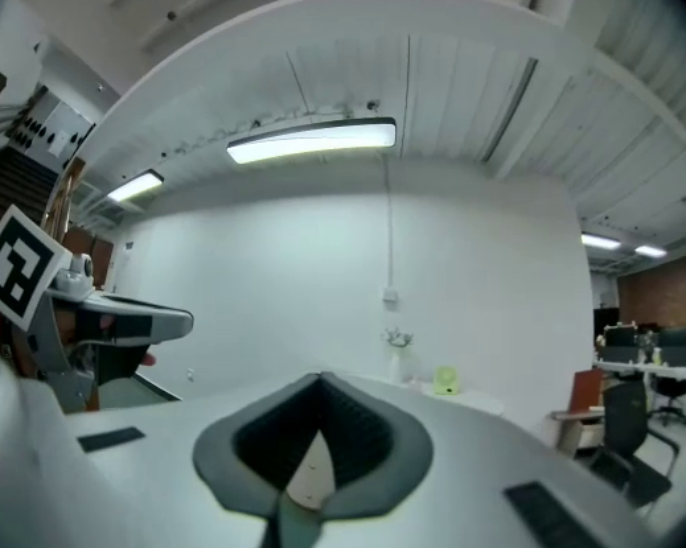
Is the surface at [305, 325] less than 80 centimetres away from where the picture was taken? no
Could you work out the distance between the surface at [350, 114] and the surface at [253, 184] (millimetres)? Looks like 1299 millimetres.
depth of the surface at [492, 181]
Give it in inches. About 62.7 inches from the camera.
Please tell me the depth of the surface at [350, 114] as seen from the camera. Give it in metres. Roughly 1.311 metres from the viewpoint.
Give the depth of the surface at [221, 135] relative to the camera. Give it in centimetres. Around 144.9 centimetres.
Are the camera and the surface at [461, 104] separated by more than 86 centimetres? yes
